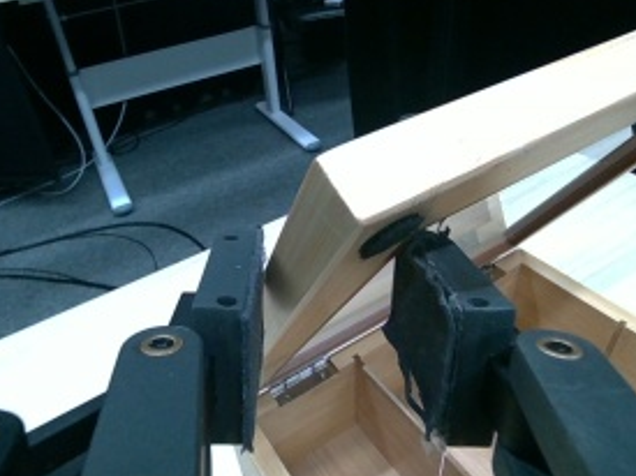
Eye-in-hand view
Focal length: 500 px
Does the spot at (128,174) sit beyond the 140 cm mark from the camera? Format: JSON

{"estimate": true}

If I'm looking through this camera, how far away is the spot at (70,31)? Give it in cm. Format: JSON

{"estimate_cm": 173.0}

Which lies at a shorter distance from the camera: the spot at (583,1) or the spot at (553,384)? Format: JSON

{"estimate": "spot at (553,384)"}

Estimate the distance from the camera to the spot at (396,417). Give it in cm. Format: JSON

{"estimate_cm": 27.6}

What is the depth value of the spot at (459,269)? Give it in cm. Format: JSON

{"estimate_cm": 8.8}

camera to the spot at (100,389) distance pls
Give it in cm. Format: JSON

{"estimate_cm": 37.1}

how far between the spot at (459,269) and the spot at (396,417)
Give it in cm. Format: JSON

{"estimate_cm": 21.1}

